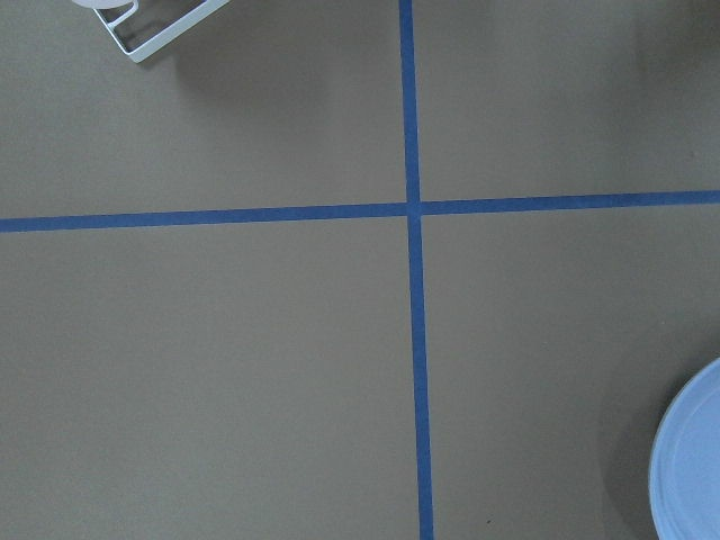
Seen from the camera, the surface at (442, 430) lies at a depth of 15.1 inches.
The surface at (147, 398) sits 15.4 inches from the camera.
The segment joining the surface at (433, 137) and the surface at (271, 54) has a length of 5.4 inches.
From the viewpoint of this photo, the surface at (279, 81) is 15.5 inches away.
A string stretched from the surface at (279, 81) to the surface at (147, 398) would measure 10.1 inches.
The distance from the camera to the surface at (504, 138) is 15.3 inches.
